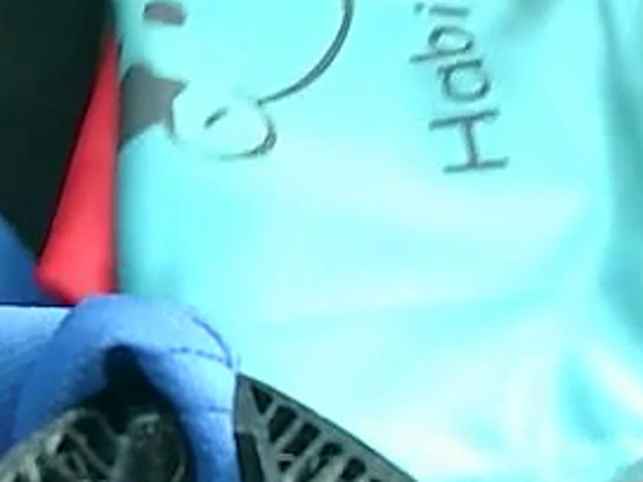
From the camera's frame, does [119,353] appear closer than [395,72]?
Yes

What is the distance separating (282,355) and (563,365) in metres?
0.072

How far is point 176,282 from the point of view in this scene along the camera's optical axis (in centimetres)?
24.4

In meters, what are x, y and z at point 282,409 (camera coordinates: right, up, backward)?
(-0.004, -0.019, -0.122)

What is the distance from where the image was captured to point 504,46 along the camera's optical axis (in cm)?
29.9

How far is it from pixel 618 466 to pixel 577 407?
16 mm

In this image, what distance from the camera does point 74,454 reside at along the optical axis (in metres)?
0.113

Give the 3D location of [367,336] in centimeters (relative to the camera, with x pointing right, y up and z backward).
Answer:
(1.1, -2.3, -25.3)

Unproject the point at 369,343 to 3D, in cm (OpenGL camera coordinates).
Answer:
(1.1, -2.4, -25.3)

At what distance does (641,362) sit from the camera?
0.269m

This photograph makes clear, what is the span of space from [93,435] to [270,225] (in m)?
0.138

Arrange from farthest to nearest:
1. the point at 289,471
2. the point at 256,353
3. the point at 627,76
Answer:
the point at 627,76 > the point at 256,353 > the point at 289,471

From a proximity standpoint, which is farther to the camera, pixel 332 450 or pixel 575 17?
pixel 575 17

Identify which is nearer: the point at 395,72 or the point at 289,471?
the point at 289,471

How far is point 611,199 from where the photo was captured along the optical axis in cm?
28.8

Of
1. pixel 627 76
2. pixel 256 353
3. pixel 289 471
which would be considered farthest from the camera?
pixel 627 76

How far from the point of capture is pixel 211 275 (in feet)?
0.808

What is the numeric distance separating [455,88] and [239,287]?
87 millimetres

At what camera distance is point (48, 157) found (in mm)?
314

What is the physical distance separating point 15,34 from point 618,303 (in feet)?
0.632

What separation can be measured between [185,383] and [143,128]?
14.1cm

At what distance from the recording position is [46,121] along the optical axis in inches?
12.47

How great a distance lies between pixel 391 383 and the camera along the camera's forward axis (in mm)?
250
